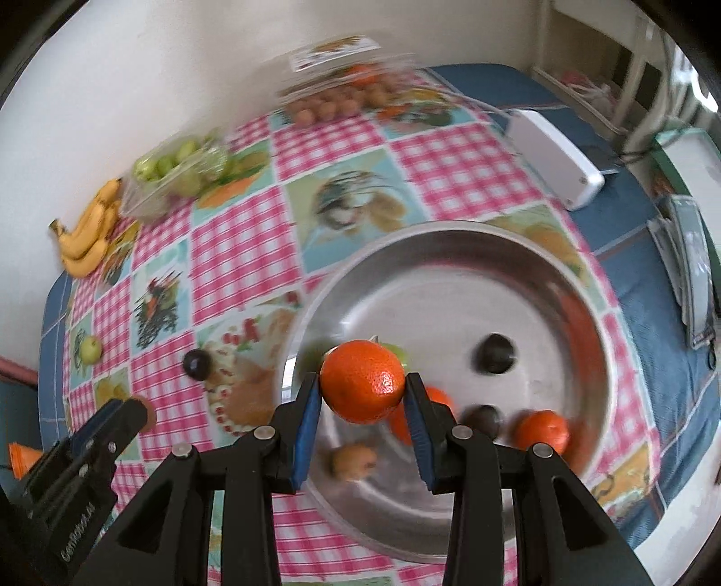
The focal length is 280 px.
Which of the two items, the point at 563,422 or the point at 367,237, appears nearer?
the point at 563,422

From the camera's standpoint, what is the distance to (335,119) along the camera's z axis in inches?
11.60

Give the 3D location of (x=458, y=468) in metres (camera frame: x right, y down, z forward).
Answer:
(0.028, 0.045, 0.066)

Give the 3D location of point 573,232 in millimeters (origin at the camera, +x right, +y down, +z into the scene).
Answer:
(199, -72, 193)

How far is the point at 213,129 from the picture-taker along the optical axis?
292mm

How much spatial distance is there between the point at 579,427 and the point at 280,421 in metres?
0.195

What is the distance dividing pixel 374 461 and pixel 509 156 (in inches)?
12.16

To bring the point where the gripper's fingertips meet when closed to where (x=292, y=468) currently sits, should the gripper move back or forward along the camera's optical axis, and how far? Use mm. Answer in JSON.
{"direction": "back", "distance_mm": 62}

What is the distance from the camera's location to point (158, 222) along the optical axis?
0.305 meters

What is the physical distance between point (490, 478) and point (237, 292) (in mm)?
239

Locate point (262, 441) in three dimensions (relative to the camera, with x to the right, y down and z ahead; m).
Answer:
(-0.029, 0.040, 0.072)

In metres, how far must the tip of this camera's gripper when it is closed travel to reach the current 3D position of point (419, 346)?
0.076

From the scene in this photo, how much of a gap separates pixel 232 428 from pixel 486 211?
287 millimetres

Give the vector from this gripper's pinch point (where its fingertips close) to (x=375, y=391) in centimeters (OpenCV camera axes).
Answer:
(0.5, -0.5, -2.7)

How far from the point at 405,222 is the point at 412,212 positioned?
0.042ft

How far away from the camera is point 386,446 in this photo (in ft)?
0.570

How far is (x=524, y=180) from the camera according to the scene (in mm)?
218

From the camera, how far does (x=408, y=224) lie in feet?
0.739

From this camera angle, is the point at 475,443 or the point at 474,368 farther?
the point at 474,368

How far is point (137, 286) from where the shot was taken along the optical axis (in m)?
0.273

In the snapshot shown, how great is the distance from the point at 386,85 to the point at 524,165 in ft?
0.672

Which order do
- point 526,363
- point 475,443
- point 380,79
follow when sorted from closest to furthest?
point 475,443
point 526,363
point 380,79

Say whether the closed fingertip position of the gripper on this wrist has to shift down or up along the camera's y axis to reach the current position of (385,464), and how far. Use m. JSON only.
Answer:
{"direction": "down", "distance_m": 0.071}

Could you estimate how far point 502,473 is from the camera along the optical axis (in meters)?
0.063

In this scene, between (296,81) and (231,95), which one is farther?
(231,95)

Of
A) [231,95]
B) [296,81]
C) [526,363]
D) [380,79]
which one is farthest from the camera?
[231,95]

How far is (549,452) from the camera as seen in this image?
0.061 meters
